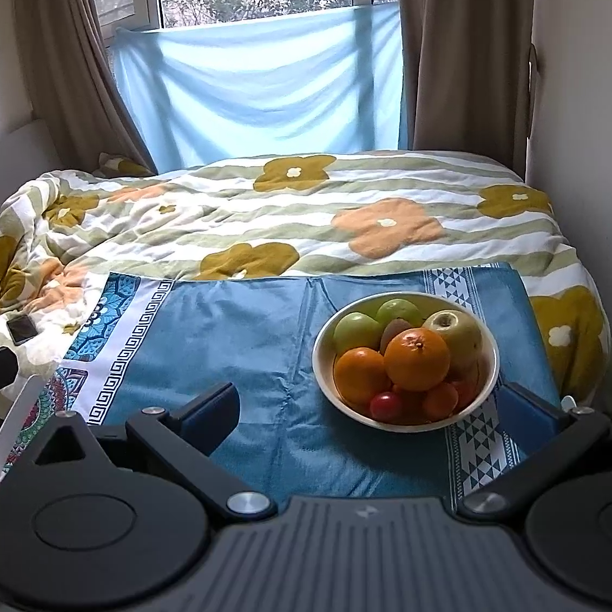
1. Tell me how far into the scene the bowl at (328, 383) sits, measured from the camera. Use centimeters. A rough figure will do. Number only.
41
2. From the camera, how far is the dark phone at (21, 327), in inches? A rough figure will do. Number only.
32
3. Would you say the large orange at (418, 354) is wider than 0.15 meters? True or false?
False
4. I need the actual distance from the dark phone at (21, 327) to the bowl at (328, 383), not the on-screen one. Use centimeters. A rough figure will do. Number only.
98
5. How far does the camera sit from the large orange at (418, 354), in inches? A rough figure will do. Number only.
14
